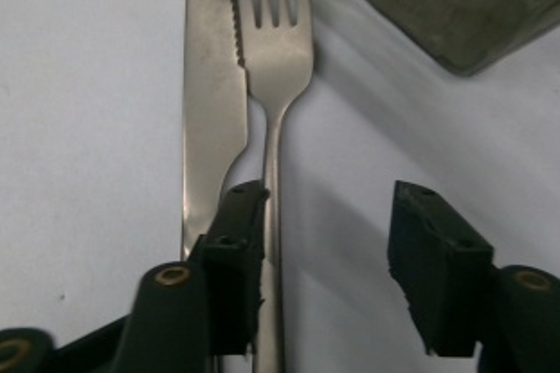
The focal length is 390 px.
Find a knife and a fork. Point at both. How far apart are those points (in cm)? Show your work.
Knife: pixel (215, 72), depth ≈ 12.7 cm
Fork: pixel (278, 42), depth ≈ 12.5 cm
Gap in the image plane ≈ 2.2 cm
Depth gap = 12.7 − 12.5 = 0.2 cm
Distance = √(gap in the image plane² + depth gap²) = √(2.2² + 0.2²) = 2.2 cm
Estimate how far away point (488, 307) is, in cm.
6.8
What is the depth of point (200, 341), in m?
0.053
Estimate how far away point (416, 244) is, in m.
0.084
